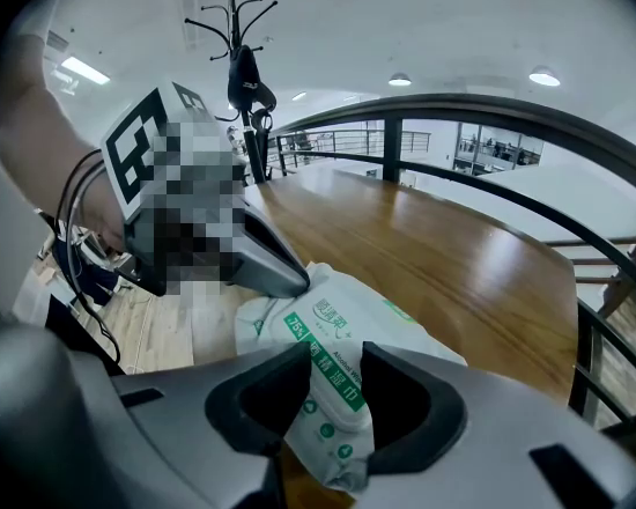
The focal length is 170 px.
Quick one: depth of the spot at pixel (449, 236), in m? 0.261 m.
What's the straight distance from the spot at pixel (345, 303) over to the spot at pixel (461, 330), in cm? 13.0 cm.
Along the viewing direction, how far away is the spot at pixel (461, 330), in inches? 5.3 in.
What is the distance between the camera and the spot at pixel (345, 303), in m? 0.133 m.
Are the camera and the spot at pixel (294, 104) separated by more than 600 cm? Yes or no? No.
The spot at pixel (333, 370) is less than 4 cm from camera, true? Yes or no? No.
